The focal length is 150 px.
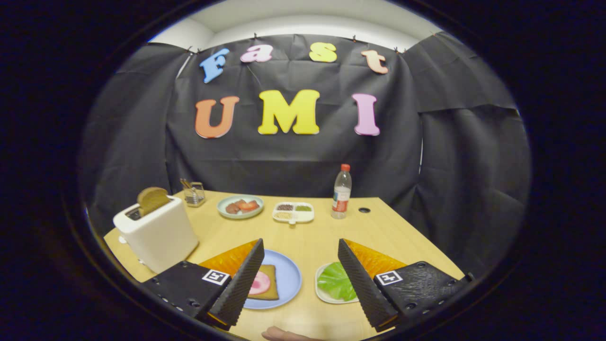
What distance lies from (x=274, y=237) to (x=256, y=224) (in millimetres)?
103

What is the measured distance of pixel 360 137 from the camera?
33.64 inches

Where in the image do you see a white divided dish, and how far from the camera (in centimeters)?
[293,212], 55.7 centimeters

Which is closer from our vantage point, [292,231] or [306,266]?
[306,266]

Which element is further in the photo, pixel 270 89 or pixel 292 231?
pixel 270 89

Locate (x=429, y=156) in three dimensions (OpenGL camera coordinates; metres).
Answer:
(0.781, 0.126, -0.733)

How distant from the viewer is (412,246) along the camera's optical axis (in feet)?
1.07

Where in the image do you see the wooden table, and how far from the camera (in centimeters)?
[326,237], 42.6 centimeters

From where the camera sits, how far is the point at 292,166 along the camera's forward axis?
34.05 inches

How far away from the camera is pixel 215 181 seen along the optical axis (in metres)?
0.84

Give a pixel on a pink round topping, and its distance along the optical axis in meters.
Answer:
[259,282], 0.195 meters

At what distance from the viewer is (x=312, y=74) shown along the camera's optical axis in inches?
30.69

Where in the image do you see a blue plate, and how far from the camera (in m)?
(289, 274), 0.244 m

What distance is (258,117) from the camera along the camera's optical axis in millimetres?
819

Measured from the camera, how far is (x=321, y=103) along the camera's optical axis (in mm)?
819

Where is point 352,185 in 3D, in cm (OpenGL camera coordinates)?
(28.1, -8.2, -91.0)

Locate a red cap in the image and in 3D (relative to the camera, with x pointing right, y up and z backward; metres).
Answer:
[345, 168], at (0.136, 0.022, -0.530)

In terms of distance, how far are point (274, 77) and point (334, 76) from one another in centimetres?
39.0

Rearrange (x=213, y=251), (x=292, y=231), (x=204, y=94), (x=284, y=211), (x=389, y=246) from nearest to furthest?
(x=213, y=251)
(x=389, y=246)
(x=292, y=231)
(x=284, y=211)
(x=204, y=94)

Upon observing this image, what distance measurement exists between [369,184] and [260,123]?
2.597 feet

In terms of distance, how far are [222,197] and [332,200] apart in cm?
54.8

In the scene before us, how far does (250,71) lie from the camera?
2.468ft

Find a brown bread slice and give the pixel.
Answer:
(152, 199)
